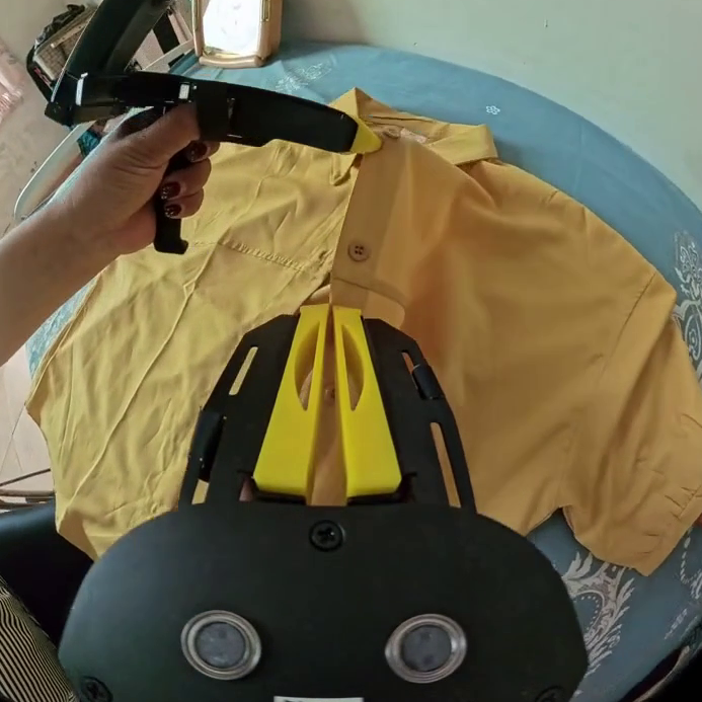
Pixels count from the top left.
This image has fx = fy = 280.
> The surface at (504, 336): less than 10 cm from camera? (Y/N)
N
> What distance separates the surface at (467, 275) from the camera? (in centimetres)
26.4
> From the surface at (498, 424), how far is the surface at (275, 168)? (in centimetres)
41.9
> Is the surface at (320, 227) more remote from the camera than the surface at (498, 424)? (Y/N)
Y
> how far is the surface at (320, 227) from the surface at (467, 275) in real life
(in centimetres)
17.4
